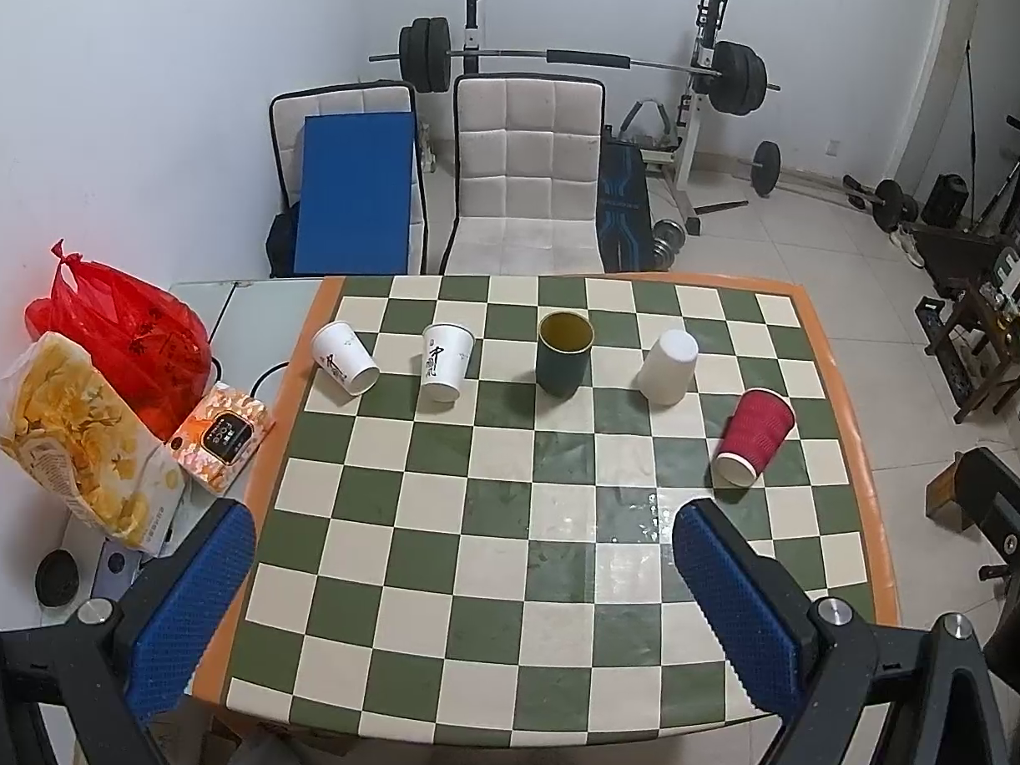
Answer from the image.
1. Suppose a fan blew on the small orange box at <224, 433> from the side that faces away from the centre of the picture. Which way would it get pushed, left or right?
Right
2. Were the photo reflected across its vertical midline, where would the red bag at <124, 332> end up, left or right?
Right
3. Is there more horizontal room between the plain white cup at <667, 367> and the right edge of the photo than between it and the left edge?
No
